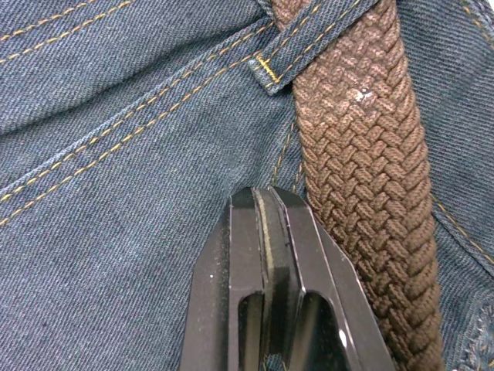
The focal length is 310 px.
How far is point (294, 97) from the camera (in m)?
0.092
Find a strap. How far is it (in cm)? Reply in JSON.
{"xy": [370, 194], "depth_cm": 8.0}
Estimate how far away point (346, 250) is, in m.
0.081
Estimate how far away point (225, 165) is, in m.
0.096
